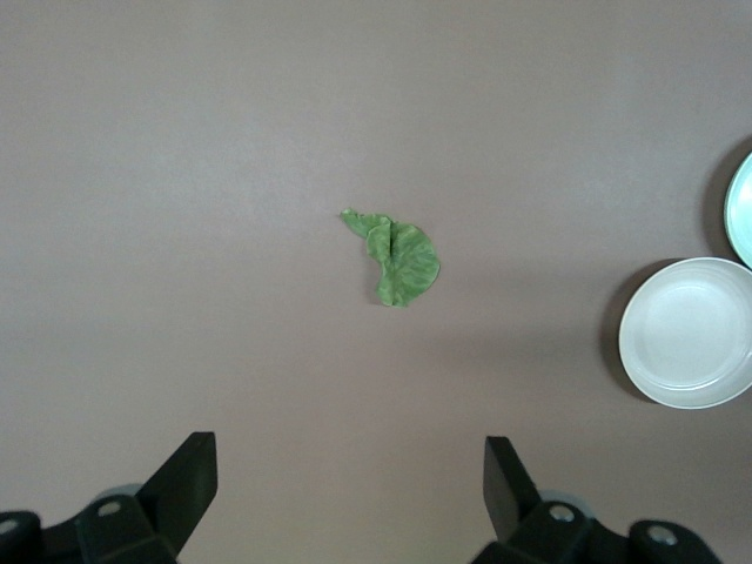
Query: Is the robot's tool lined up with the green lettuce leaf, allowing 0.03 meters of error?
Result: Nope.
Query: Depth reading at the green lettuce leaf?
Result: Around 0.583 meters.
